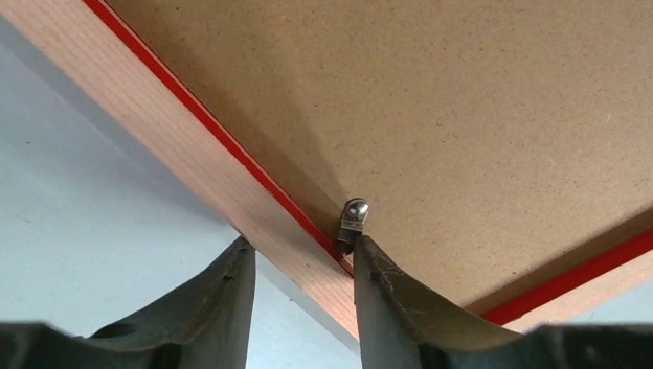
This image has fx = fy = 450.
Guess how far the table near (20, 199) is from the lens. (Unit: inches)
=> 5.5 inches.
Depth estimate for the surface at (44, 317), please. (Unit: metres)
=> 0.167 metres.
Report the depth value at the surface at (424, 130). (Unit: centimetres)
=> 14.0 centimetres.
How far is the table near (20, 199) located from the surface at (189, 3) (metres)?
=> 0.085 metres.
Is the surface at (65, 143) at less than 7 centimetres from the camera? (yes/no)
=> No.
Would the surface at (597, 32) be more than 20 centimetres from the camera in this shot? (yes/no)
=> No.
